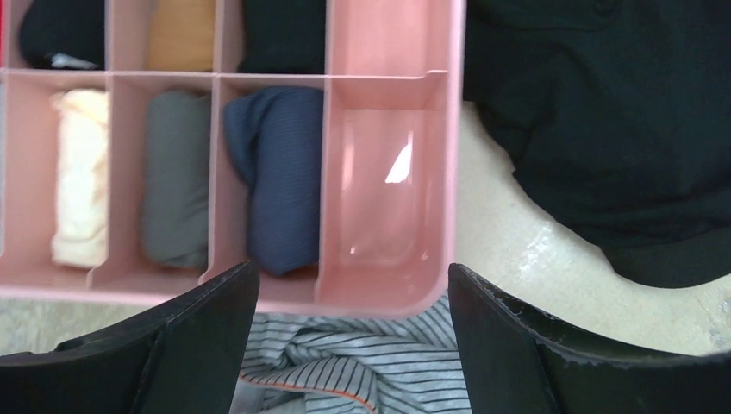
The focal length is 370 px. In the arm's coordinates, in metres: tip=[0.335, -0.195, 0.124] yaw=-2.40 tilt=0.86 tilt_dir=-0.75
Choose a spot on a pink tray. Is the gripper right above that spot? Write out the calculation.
Pink tray: pixel (389, 84)
Spot straight below the gripper: (373, 247)
Offset right in the image: about 0.012 m
Offset up in the image: about 0.092 m
Image right, in the arm's axes = (cos(yaw), sin(yaw)) = (cos(-2.40), sin(-2.40)) = (-0.737, -0.675)
Image up, in the arm's axes = (-sin(yaw), cos(yaw)) = (0.675, -0.737)
Move = offset right * image right + offset up * image up = 0.012 * (-0.737, -0.675) + 0.092 * (0.675, -0.737) = (0.053, -0.076) m
New position = tip + move = (0.335, -0.195) + (0.053, -0.076) = (0.388, -0.271) m
Distance to move = sqrt(0.053^2 + (-0.076)^2) = 0.093 m
Lined up (within 0.02 m)? 0.093 >= 0.02, so no
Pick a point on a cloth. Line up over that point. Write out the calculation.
Cloth: pixel (597, 79)
Spot straight below the gripper: (373, 247)
Offset right in the image: about 0.128 m
Offset up in the image: about 0.098 m
Image right, in the arm's axes = (cos(yaw), sin(yaw)) = (cos(-2.40), sin(-2.40)) = (-0.737, -0.675)
Image up, in the arm's axes = (-sin(yaw), cos(yaw)) = (0.675, -0.737)
Move = offset right * image right + offset up * image up = 0.128 * (-0.737, -0.675) + 0.098 * (0.675, -0.737) = (-0.028, -0.159) m
New position = tip + move = (0.335, -0.195) + (-0.028, -0.159) = (0.307, -0.354) m
Distance to move = sqrt((-0.028)^2 + (-0.159)^2) = 0.161 m
Lined up already (within 0.02 m)? 0.161 >= 0.02, so no
